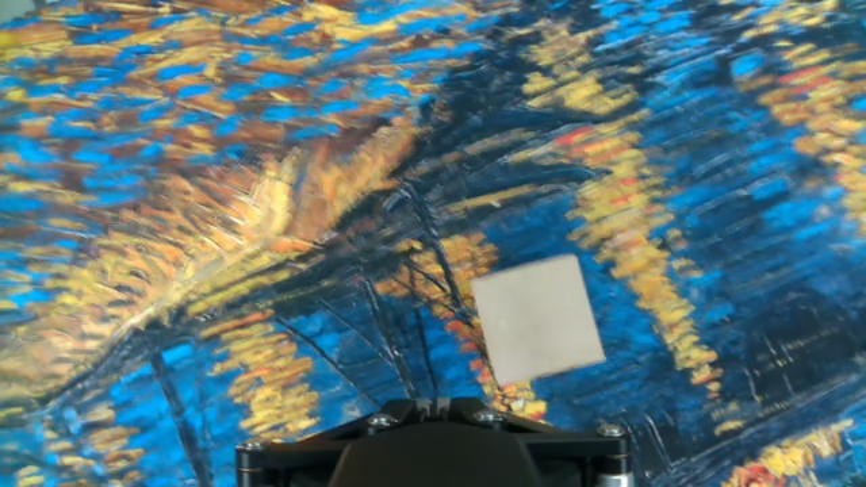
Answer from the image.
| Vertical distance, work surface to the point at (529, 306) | 2.3 in |
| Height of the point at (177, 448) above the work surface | 0.0 in |
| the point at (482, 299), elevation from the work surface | 2.3 in |
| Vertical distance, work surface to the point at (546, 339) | 2.3 in |
